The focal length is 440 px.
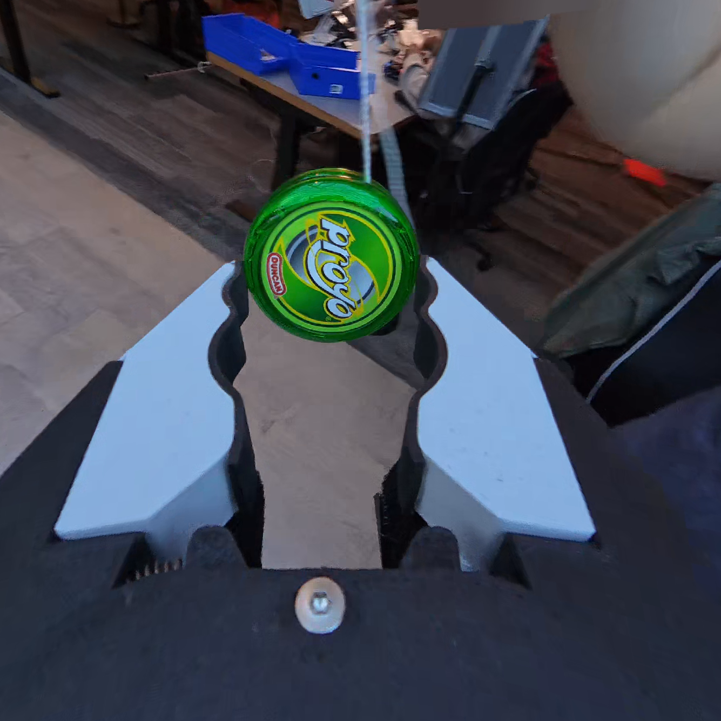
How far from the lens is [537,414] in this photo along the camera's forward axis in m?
0.083

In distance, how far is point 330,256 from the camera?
13.1 centimetres

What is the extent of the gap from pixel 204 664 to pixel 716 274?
1033mm

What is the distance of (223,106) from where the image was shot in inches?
102.14

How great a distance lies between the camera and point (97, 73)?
7.999 ft

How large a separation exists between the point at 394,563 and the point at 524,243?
7.458ft

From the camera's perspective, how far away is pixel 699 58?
254 mm

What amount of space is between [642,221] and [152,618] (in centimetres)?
374.2

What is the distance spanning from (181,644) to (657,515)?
2.57 inches

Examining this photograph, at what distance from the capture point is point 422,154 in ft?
5.318

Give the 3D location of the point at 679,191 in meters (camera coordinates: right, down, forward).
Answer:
(2.583, -1.424, 3.570)

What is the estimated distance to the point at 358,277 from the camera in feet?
0.446

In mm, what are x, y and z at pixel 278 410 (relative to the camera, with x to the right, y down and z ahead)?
(-277, 143, 1447)

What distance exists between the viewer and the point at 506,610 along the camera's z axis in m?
0.055

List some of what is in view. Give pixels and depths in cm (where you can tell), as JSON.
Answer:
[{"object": "white string", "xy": [363, 2]}, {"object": "green yoyo", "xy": [331, 255], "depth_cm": 13.1}, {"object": "cream sleeve", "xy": [657, 8], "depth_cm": 23.4}]
